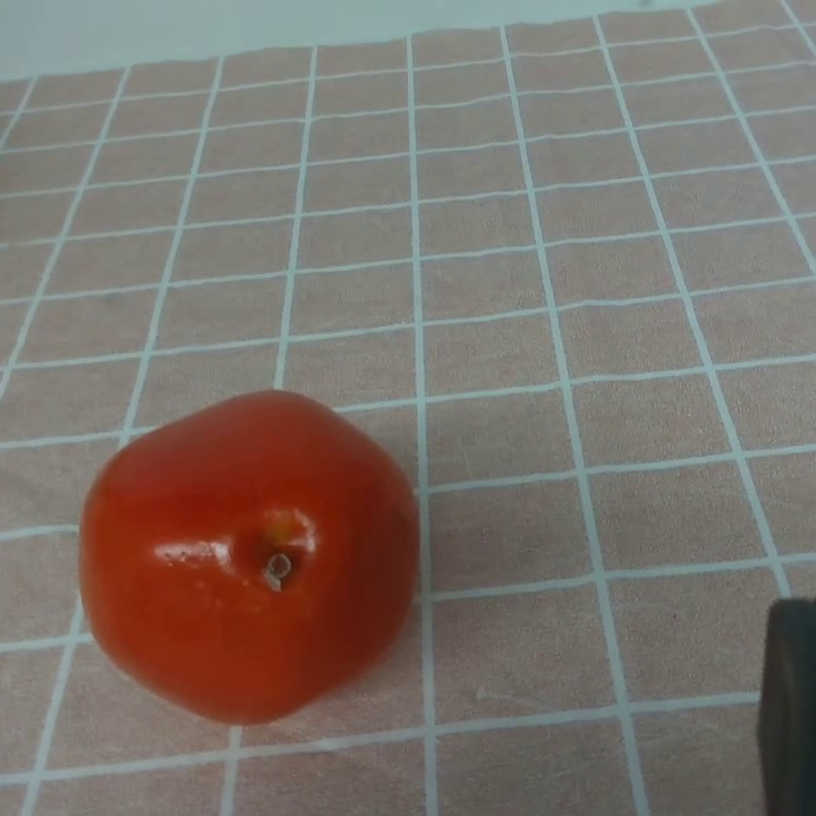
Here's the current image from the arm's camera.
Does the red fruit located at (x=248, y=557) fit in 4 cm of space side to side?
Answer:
No
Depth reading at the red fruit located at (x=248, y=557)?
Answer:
Roughly 20.9 cm
